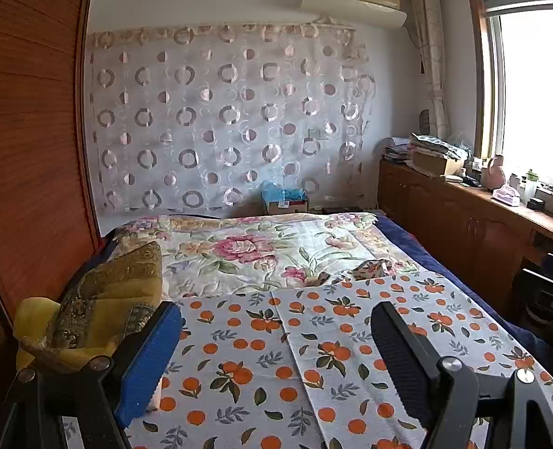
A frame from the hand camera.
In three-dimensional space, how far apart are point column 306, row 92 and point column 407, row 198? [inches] I'd say 42.6 inches.
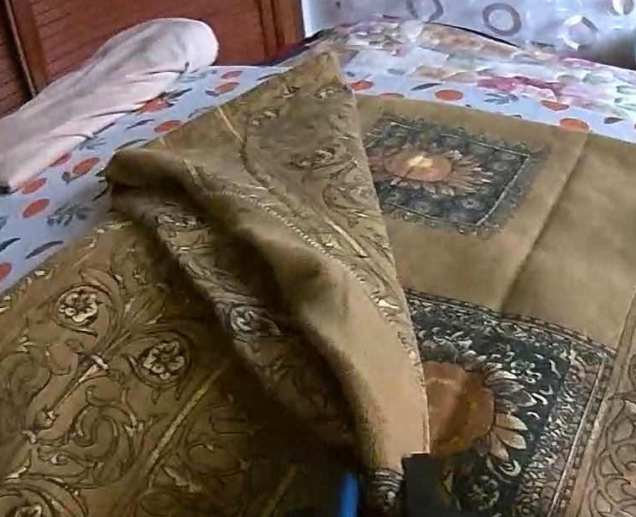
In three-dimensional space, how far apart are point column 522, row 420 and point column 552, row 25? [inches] I'd say 81.6 inches.
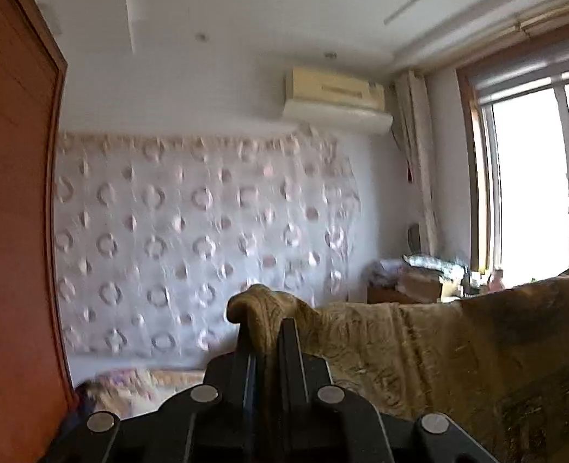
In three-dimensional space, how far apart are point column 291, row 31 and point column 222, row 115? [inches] I'd say 31.5 inches.
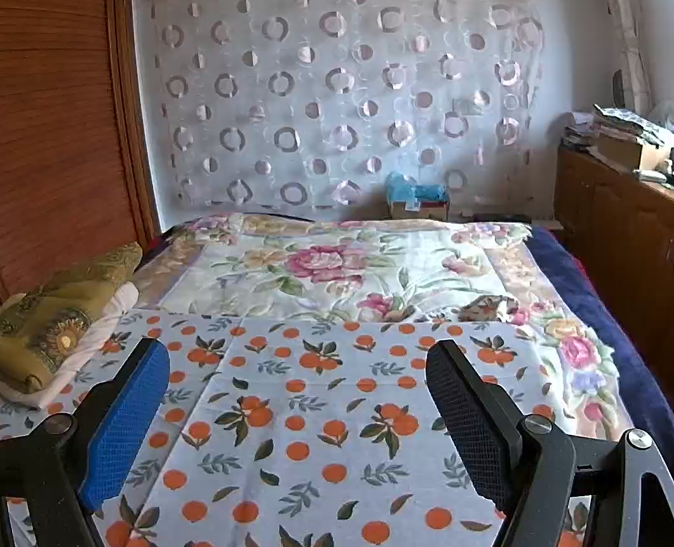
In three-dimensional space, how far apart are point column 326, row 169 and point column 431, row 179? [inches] I'd say 22.4 inches.
